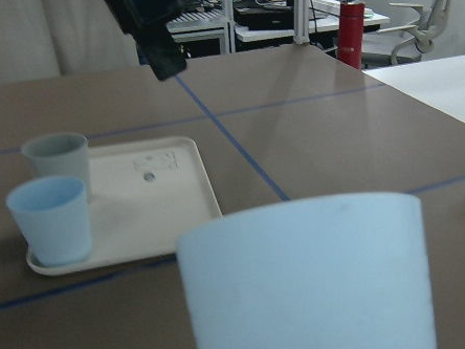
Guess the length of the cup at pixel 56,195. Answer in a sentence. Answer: The overall length of the cup at pixel 56,195 works out to 97 mm.
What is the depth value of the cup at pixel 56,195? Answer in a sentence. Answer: Along the camera's viewing axis, the cup at pixel 56,195 is 540 mm out.
